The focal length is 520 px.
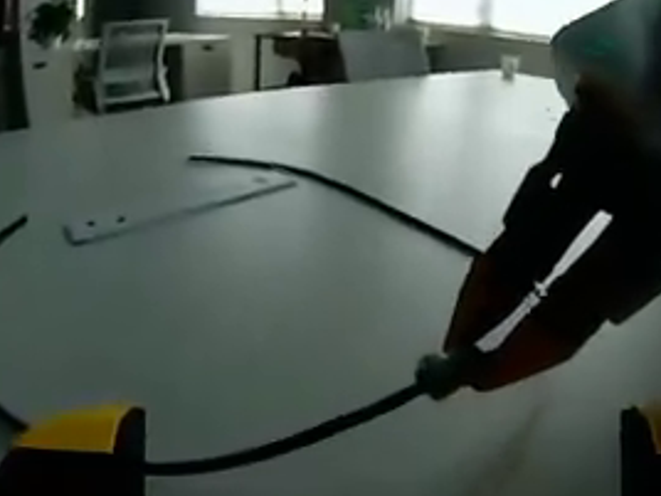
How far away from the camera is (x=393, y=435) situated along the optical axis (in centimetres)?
28.6

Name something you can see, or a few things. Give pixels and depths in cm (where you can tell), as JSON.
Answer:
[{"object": "power strip", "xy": [164, 210], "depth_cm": 57.5}, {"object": "cable gland", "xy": [440, 376]}]

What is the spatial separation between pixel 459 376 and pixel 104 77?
11.372 ft

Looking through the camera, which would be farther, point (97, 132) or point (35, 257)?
point (97, 132)

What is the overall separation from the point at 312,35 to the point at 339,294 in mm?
3200

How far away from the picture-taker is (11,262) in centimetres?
44.4

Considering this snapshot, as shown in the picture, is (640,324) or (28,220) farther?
(28,220)

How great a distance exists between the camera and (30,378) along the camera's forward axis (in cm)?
30.8

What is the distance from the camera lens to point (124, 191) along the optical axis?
628 millimetres

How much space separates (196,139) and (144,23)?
2795 millimetres

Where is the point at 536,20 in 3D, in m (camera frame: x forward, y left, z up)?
(2.415, -1.078, 1.184)

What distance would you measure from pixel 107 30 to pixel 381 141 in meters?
2.86

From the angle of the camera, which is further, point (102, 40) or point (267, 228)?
point (102, 40)

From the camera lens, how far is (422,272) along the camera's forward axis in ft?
1.52

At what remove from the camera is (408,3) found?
10.057 feet

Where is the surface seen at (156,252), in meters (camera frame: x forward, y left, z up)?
(0.485, 0.167, -0.008)

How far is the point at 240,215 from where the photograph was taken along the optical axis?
570 mm

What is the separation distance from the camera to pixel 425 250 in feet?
1.65
